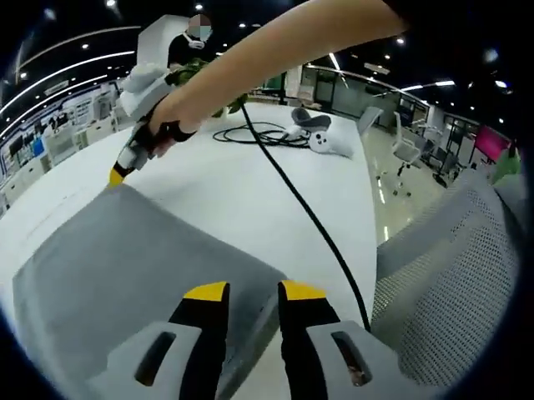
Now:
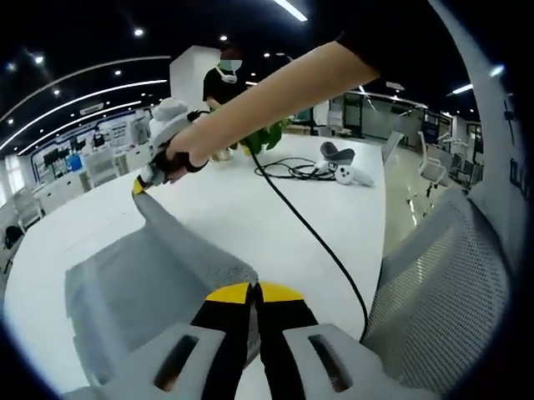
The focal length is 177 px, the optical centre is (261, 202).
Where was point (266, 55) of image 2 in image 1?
[242, 25]
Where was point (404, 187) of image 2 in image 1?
[372, 164]
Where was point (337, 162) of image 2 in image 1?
[310, 128]
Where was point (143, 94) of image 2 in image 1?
[109, 67]
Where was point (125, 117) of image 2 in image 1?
[90, 93]
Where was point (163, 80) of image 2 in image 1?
[130, 51]
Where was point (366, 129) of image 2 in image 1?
[337, 106]
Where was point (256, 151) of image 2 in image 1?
[216, 114]
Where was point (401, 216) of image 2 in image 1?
[375, 191]
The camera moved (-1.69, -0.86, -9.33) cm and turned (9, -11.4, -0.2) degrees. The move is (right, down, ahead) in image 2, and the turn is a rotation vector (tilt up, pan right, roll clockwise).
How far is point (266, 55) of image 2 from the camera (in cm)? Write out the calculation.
Match in image 1: (242, 25)
Lens distortion: too large to triangulate
Depth ≈ 319.1 cm
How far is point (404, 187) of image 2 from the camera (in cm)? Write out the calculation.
Match in image 1: (372, 164)
Lens distortion: too large to triangulate
Depth ≈ 245.7 cm
